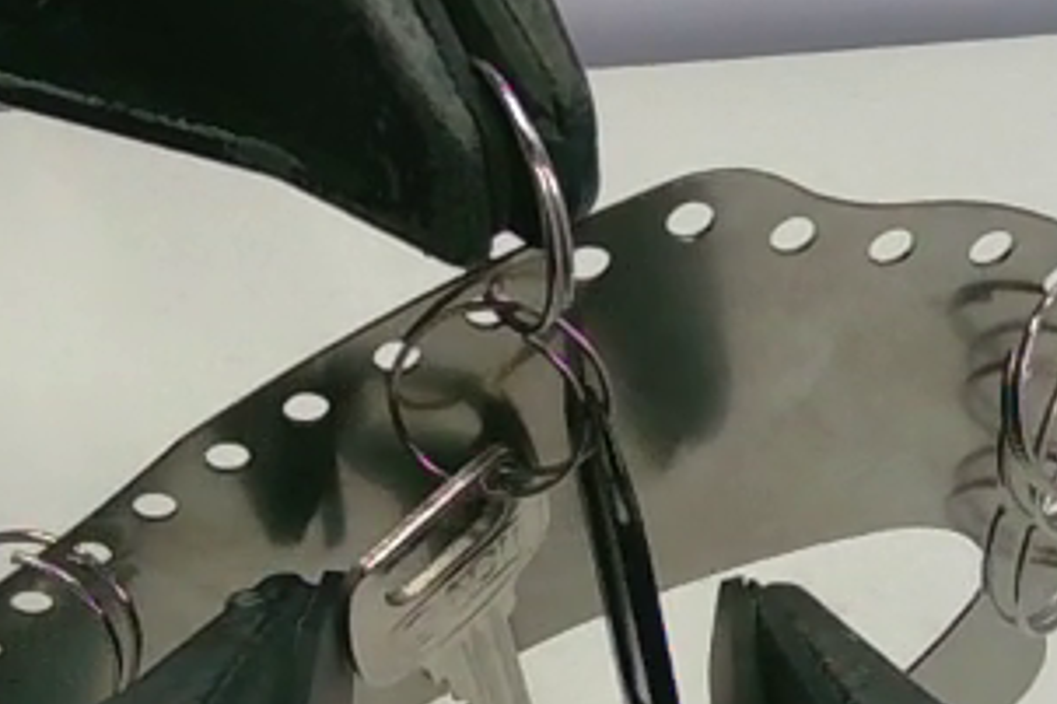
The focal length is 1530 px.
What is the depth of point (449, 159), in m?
0.117
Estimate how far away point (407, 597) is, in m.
0.143
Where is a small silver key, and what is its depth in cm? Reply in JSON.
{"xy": [432, 604], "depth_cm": 14.5}
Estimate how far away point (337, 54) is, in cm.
12.1
